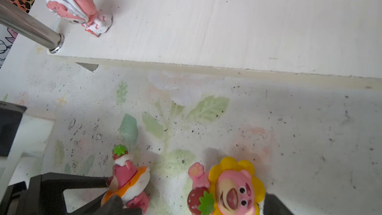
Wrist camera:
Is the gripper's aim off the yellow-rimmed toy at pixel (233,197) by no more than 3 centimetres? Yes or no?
no
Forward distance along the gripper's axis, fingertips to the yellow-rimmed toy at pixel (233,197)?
4.2 centimetres
